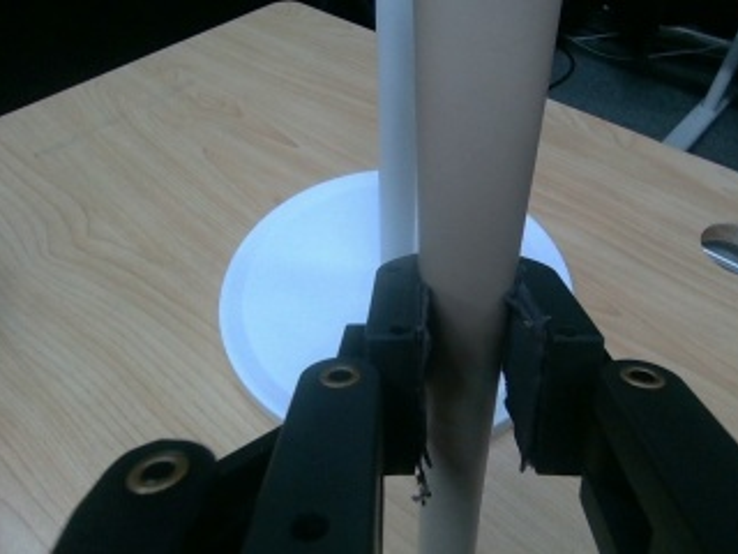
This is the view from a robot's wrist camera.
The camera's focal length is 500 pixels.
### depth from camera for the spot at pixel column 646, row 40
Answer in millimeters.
1614 mm

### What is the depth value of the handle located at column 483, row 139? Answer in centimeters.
6.9 cm

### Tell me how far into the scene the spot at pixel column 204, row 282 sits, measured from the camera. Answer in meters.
0.329 m

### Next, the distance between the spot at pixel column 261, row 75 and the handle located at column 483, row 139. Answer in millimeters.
483 mm

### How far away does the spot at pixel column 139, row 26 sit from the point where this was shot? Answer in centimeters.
132.5 cm

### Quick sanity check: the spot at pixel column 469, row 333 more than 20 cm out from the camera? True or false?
false

